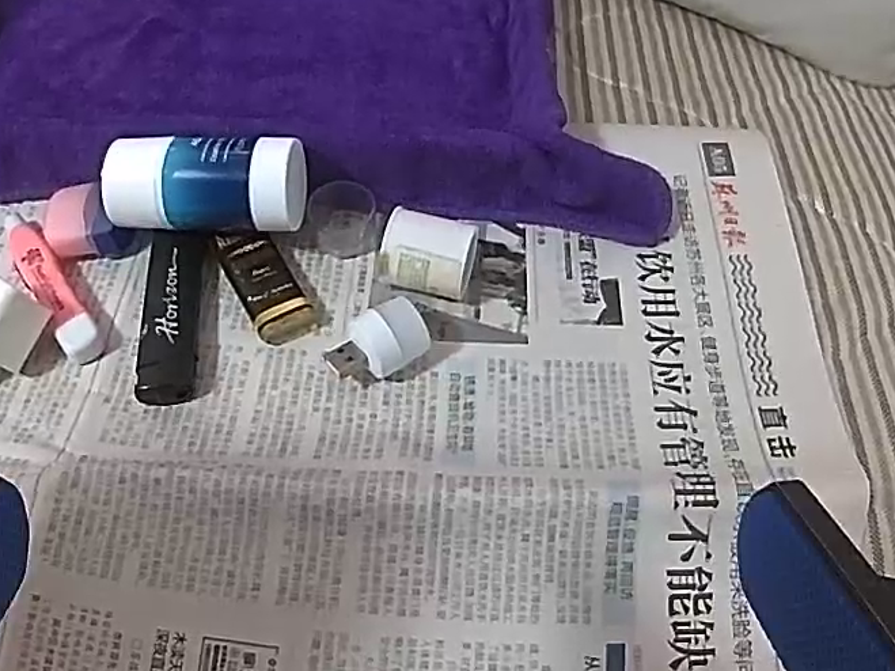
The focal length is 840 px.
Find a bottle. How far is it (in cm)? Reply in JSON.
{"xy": [160, 185], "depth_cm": 30.7}
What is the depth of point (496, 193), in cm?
33.1
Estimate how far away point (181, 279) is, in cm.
31.3
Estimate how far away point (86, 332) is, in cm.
29.7
